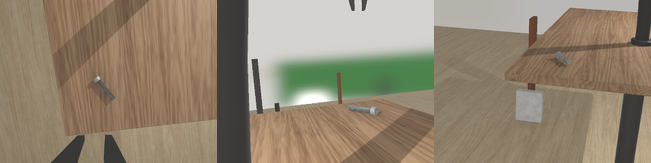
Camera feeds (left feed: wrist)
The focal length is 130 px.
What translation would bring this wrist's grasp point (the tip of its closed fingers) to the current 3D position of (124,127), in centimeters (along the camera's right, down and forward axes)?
(7.0, 9.7, 30.4)

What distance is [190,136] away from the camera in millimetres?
1430

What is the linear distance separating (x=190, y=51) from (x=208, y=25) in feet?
0.315

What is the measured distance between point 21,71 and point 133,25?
134.0 cm

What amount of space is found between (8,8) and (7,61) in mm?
510

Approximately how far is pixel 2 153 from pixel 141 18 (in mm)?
1928

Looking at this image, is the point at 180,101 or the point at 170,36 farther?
the point at 180,101

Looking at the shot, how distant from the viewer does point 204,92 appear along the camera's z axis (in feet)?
1.419

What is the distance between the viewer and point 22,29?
127.9 cm

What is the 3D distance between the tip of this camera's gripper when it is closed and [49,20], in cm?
39.6

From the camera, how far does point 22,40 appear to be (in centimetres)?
129.1

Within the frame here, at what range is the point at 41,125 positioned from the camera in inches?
55.36

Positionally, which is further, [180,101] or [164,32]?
[180,101]

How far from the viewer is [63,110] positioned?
0.438m

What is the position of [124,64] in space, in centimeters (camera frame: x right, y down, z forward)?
(5.1, -5.4, 41.9)

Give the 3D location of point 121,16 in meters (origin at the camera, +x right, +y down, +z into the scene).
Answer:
(0.041, -0.199, 0.401)

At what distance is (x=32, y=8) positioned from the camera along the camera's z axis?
4.114 ft

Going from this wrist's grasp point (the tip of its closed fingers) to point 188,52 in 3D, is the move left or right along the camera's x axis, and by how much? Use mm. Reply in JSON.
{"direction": "right", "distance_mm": 269}

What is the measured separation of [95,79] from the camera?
0.401 metres

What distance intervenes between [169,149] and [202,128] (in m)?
0.431

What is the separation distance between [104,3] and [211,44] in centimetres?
36.2

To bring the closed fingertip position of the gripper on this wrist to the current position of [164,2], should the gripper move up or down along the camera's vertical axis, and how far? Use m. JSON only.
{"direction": "up", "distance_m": 0.301}

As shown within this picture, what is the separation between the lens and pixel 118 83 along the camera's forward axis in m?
0.427

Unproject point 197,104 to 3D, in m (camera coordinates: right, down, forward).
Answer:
(0.299, 0.078, 0.438)
